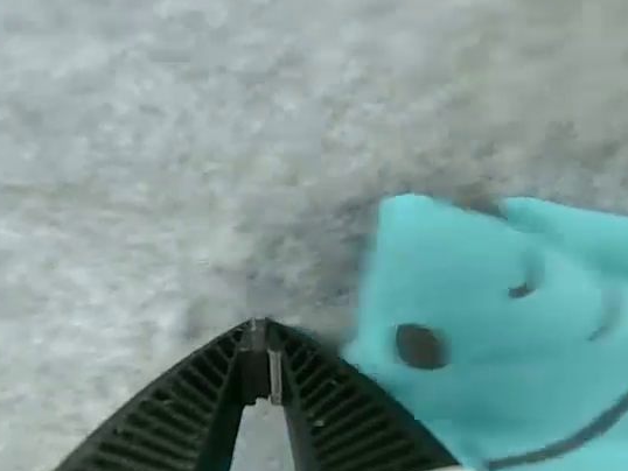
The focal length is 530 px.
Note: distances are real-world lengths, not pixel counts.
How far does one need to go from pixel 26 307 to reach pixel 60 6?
6.3 cm

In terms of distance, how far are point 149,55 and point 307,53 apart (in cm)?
2.9

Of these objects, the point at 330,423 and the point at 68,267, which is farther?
the point at 68,267

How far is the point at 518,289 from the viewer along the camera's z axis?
0.11 m

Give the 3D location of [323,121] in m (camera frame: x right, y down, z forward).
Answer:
(0.002, -0.022, 0.103)

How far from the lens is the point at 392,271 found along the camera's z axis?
106 millimetres

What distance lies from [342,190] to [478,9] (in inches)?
1.59

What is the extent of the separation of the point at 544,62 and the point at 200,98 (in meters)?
0.06

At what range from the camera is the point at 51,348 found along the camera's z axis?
11.9 centimetres

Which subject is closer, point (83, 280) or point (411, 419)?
point (411, 419)

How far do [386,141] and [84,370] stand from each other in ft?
0.28

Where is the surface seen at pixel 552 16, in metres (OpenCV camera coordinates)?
(0.043, -0.039, 0.098)

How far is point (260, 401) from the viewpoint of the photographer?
12.5cm

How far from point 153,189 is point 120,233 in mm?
12

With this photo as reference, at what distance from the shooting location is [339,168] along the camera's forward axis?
4.19 inches

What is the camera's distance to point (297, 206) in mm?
109

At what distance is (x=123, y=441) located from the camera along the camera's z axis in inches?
3.41

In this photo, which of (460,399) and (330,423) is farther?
(460,399)

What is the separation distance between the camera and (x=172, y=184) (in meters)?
0.11

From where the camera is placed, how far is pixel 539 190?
10.9cm

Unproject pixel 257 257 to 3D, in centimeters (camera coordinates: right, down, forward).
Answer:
(-1.2, 0.5, 11.2)
